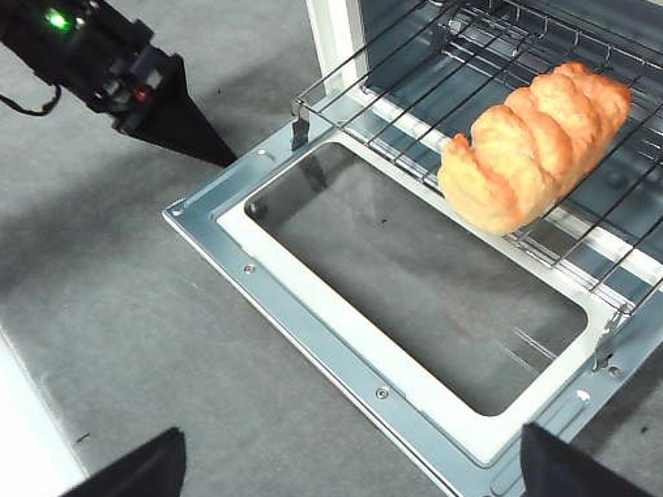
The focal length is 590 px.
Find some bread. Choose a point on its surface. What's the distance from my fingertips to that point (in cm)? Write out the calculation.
Where the fingertips would meet: pixel (357, 444), depth ≈ 12.3 cm
Bread: pixel (538, 142), depth ≈ 29.6 cm
Forward = object depth - fingertip depth = 29.6 - 12.3 = 17.3 cm
Right of the fingertips ≈ 9.2 cm
Down from the fingertips ≈ -11.0 cm
Total distance = √(forward² + right² + down²) = √(17.3² + 9.2² + (-11.0)²) = 22.5 cm
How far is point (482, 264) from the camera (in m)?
0.40
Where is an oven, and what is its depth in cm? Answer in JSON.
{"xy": [462, 334], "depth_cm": 37.3}
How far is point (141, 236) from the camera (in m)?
0.45
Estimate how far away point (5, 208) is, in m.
0.48
